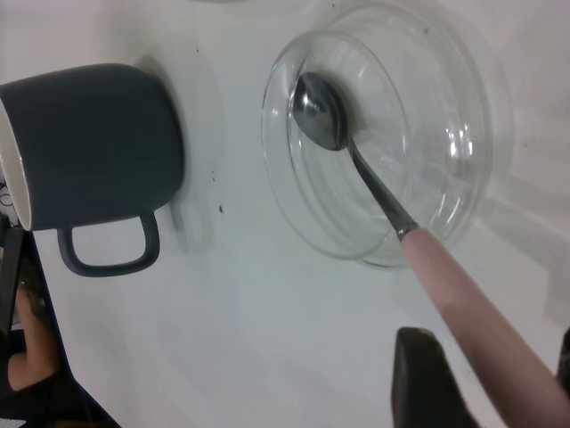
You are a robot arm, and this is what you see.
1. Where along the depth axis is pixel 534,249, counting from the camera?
About 152 millimetres.
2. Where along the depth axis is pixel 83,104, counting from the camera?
About 289 millimetres.
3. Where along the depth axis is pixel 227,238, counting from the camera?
About 306 millimetres.
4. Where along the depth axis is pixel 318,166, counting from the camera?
About 222 millimetres.
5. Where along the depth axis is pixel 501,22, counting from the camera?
About 144 millimetres.
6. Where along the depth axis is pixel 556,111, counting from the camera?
About 138 millimetres.
